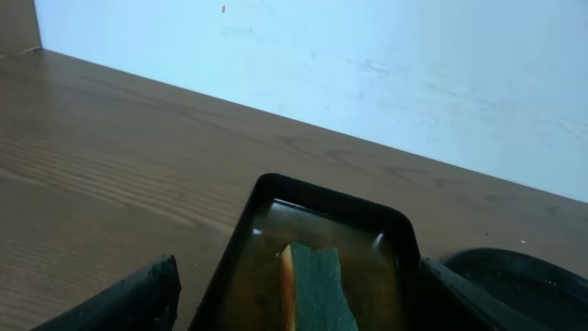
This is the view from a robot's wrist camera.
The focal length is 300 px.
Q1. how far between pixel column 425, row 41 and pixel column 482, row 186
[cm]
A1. 29.9 cm

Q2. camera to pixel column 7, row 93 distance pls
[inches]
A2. 17.0 in

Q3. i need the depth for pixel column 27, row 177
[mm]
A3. 310 mm

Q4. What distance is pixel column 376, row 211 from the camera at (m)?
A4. 0.362 m

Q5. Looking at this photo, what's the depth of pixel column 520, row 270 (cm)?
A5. 37.5 cm

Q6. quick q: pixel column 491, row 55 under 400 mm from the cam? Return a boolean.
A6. false

